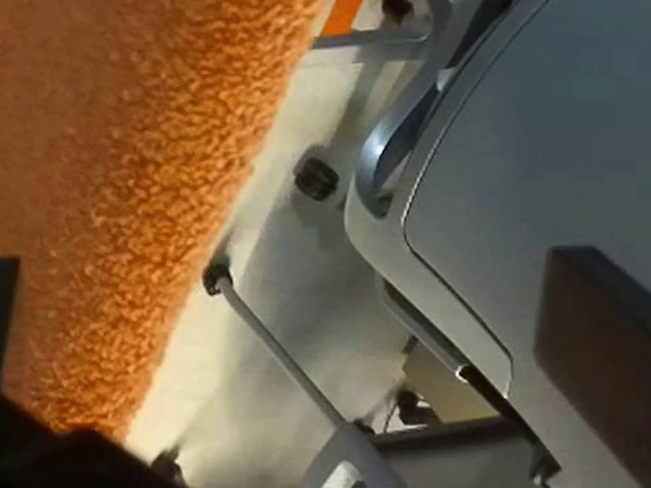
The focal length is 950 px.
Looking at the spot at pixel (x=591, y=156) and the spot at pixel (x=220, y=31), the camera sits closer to the spot at pixel (x=220, y=31).
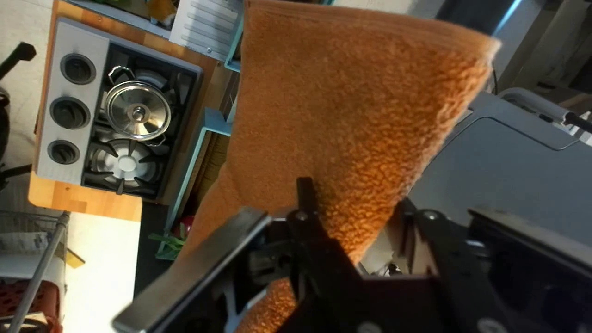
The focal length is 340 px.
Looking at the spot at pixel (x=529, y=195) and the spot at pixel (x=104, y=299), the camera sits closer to the spot at pixel (x=529, y=195).
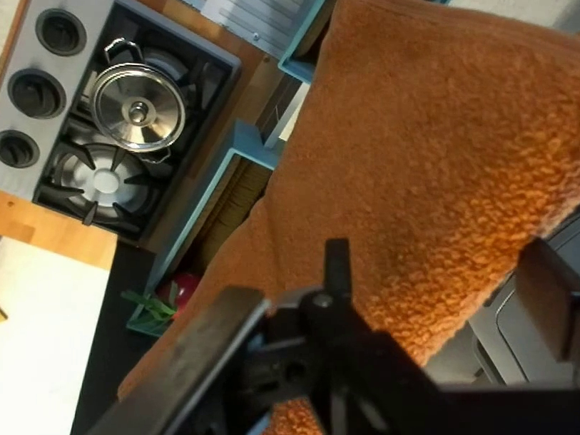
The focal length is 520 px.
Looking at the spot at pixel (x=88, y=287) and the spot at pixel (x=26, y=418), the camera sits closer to the spot at pixel (x=88, y=287).
